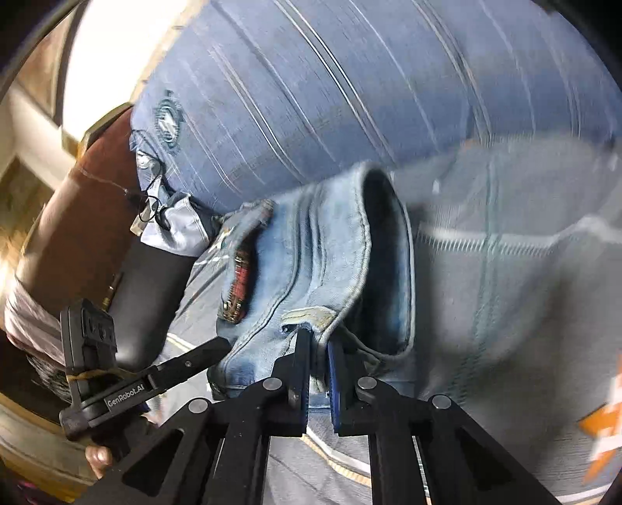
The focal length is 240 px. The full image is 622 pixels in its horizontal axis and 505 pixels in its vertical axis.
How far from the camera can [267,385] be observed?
0.245 feet

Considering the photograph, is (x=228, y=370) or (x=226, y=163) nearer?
(x=228, y=370)

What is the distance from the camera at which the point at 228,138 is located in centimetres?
36.6

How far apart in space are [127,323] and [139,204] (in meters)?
0.37

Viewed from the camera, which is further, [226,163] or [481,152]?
[226,163]

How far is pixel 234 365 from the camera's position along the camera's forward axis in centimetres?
16.1

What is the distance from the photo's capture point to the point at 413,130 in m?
0.24

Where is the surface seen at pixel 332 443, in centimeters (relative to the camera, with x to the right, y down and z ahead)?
(1.5, 13.1, 15.0)

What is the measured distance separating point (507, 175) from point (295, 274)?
20.5cm

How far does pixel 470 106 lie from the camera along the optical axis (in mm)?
179

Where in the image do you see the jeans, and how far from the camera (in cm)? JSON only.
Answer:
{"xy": [331, 249], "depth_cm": 14.5}

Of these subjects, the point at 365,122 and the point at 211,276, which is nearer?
the point at 365,122

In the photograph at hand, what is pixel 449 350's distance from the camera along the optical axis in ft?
0.43

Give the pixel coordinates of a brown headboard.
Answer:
(77, 217)

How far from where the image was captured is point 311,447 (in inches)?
6.14

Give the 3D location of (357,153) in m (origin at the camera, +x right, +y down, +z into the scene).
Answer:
(0.062, -0.169, 0.306)

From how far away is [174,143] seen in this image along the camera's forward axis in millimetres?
428

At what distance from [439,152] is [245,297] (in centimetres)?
27.9

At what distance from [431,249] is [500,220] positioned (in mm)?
65
